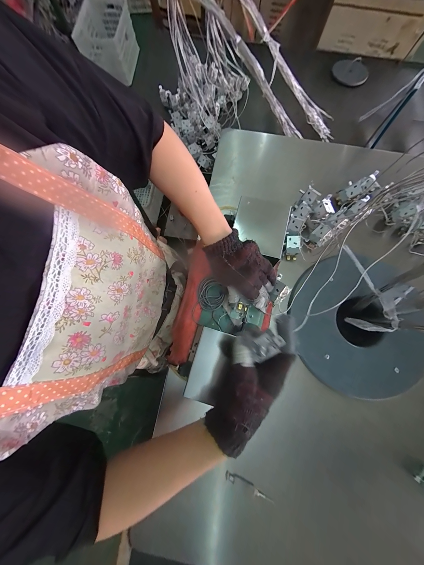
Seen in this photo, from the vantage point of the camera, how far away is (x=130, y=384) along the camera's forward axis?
129.0cm

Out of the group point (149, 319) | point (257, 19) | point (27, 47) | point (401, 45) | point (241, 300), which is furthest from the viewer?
point (401, 45)

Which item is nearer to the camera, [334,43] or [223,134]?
[223,134]

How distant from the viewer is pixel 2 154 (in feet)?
0.47

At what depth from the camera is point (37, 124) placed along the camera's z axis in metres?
0.17

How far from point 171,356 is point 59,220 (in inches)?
12.64

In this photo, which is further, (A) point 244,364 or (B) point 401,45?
(B) point 401,45

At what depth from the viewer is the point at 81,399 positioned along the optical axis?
222 millimetres

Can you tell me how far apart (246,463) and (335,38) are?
1601 mm

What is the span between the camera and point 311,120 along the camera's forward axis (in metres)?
0.73

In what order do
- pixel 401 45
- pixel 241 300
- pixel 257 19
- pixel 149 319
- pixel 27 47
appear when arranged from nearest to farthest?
1. pixel 27 47
2. pixel 149 319
3. pixel 241 300
4. pixel 257 19
5. pixel 401 45

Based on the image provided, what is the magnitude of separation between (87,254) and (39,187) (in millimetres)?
64

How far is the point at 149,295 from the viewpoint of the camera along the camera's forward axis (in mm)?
317

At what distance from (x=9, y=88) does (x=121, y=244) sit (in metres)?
0.14

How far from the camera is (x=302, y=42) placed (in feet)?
3.12

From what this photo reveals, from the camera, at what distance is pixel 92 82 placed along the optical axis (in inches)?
8.22

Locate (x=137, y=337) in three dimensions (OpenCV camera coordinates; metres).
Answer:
(-0.105, 0.078, 0.275)

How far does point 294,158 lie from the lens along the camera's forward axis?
0.60 meters

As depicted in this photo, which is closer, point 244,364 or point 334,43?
point 244,364

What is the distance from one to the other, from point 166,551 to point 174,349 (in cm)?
35.4

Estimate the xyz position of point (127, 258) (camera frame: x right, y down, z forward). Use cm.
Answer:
(-10.1, -2.9, 23.2)

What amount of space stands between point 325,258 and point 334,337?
0.629 feet

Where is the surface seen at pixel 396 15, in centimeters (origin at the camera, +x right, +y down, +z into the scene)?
(74.5, -107.9, 78.0)
